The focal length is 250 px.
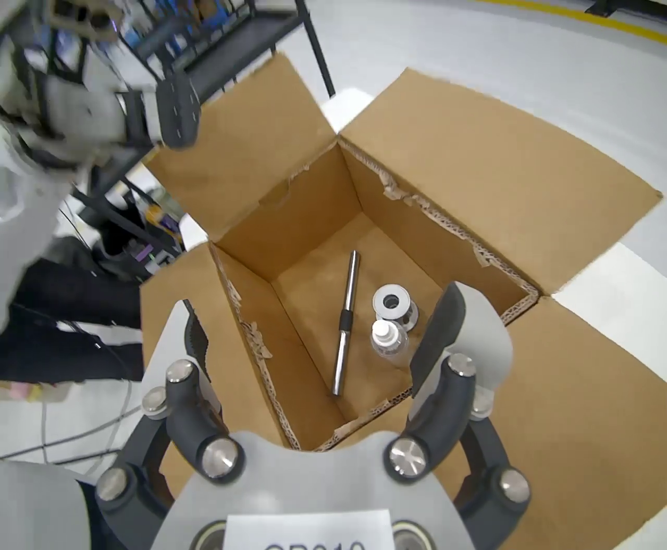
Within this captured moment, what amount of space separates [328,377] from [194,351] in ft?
1.012

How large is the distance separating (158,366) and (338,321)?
324 mm

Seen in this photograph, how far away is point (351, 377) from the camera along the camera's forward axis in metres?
0.355

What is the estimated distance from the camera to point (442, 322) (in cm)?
8.9

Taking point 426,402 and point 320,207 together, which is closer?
point 426,402

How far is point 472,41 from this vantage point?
1.461m

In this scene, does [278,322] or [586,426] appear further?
[278,322]

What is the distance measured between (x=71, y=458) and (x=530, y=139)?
6.807ft

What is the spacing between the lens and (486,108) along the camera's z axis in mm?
248

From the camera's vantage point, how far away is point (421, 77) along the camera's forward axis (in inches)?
11.96

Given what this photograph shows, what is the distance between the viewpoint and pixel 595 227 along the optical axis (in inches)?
6.95

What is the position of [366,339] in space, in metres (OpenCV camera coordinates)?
(0.057, 0.097, 0.369)

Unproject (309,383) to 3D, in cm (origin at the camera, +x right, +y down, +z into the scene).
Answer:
(-2.3, 13.9, 31.9)

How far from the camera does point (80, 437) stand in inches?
47.87

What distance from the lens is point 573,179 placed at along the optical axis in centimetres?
19.3

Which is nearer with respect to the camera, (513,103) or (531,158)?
(531,158)

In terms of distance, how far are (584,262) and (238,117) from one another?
388 millimetres
